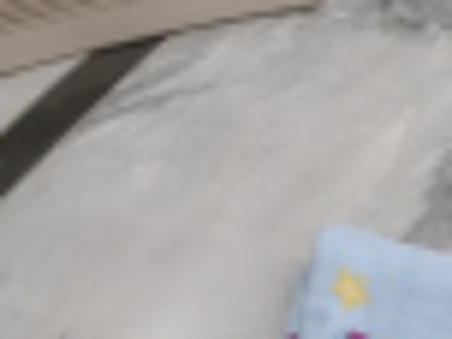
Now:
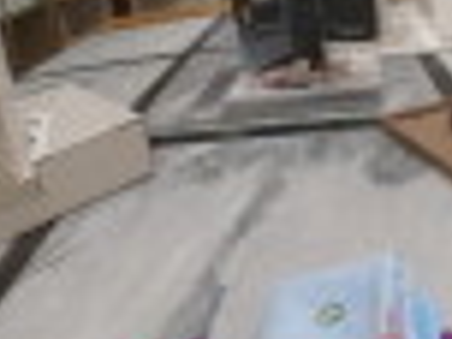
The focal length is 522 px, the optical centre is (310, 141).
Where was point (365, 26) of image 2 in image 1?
out of view
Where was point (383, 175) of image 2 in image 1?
out of view
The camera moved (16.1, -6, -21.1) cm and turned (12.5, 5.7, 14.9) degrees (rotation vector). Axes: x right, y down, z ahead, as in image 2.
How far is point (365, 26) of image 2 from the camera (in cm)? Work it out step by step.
In image 1: out of view, so can't triangulate
Estimated depth ~ 88.5 cm
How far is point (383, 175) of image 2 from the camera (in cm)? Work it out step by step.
In image 1: out of view, so can't triangulate
Estimated depth ~ 64.6 cm
